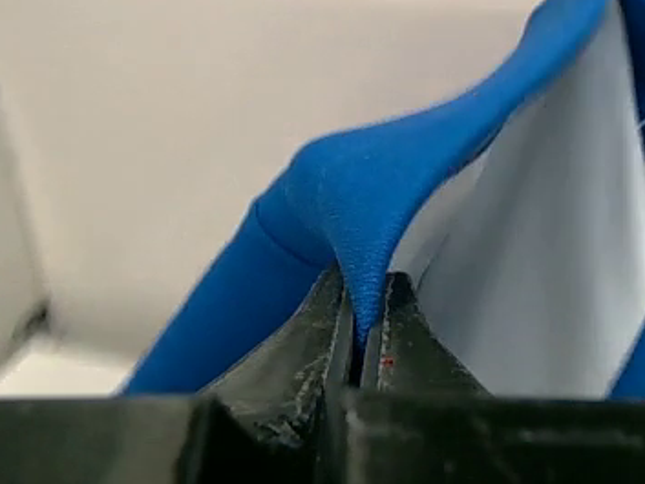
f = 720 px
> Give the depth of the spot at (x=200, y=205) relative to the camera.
approximately 0.964 m
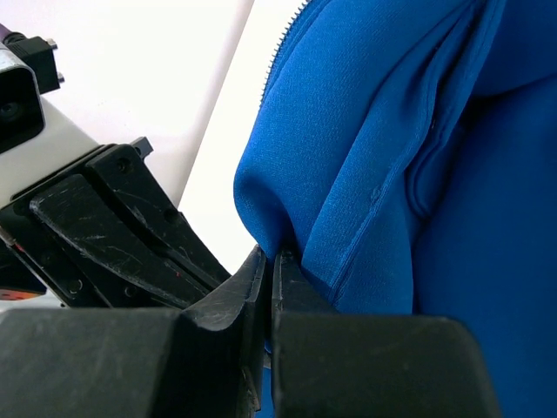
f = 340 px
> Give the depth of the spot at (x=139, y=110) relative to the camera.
approximately 0.725 m
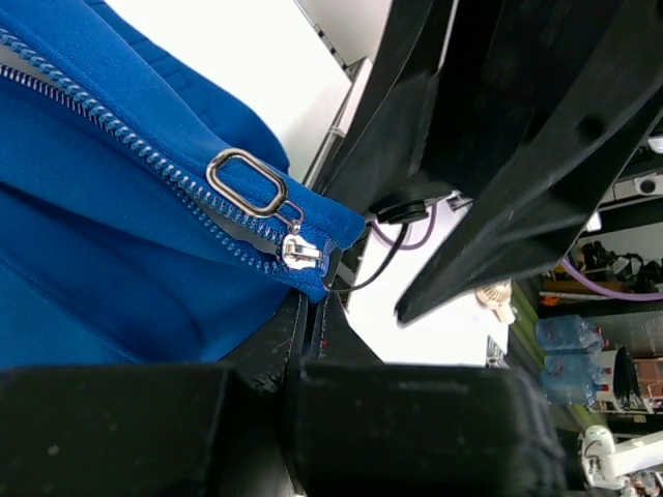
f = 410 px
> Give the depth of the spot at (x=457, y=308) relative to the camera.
approximately 0.711 m
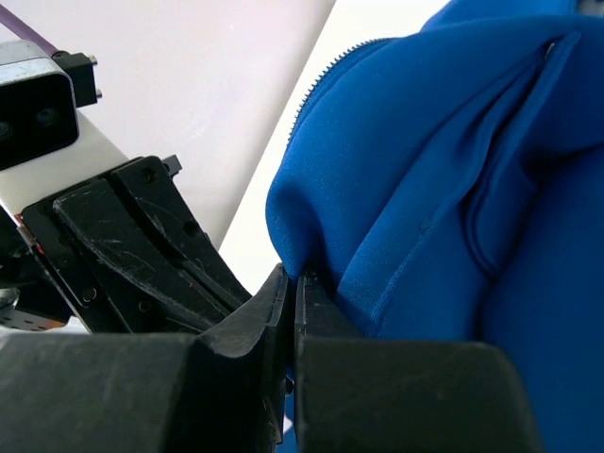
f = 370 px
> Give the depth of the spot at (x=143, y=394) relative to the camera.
approximately 0.030 m
